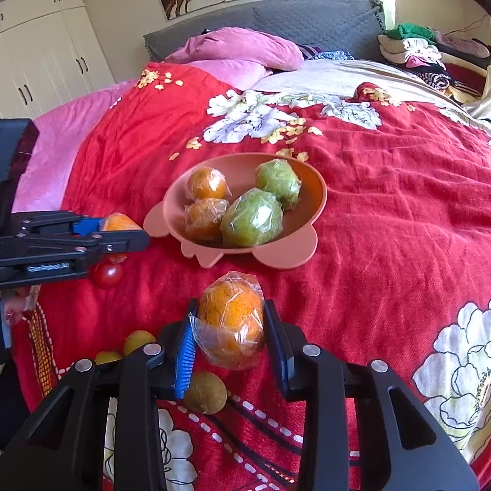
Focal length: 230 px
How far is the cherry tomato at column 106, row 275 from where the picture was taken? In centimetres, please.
The camera is 18.9 centimetres from the cherry tomato at column 106, row 275.
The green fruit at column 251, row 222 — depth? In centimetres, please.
Approximately 15.7 centimetres.
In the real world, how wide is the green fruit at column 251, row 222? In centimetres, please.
Just about 4.4 centimetres.
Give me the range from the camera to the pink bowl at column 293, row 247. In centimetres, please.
The depth is 15.5 centimetres.
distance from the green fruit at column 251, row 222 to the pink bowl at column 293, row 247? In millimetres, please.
Estimated: 34 millimetres.
